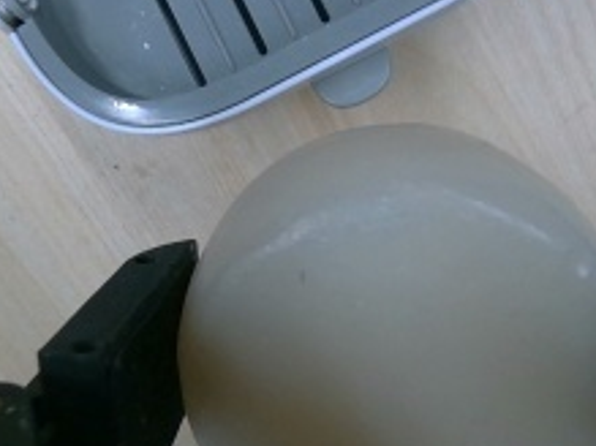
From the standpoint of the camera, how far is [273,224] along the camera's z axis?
75 mm

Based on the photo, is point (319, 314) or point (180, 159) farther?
point (180, 159)

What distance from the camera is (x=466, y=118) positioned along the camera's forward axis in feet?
0.620

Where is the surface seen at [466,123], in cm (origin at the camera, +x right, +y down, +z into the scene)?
(5.5, -3.2, 18.9)

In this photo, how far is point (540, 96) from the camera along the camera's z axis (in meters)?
0.186

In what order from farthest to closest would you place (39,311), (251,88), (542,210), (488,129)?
(39,311) → (488,129) → (251,88) → (542,210)

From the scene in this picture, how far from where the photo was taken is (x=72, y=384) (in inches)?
2.65

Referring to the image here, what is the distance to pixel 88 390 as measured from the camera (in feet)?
0.221

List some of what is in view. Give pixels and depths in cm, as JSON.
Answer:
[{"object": "round soap", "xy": [404, 338], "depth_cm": 7.4}, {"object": "grey dish", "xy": [232, 1], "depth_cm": 15.2}]

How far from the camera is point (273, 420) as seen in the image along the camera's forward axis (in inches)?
3.18

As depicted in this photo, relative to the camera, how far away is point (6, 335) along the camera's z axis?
0.212 metres

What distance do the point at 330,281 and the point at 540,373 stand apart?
0.031 m

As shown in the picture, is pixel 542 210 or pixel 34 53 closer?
pixel 542 210

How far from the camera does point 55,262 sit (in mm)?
204

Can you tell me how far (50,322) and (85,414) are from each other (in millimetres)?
156

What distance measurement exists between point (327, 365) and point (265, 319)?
1.0 centimetres

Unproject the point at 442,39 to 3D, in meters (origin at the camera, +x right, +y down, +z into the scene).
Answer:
(0.045, -0.057, 0.182)

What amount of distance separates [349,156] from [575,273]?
0.107 ft
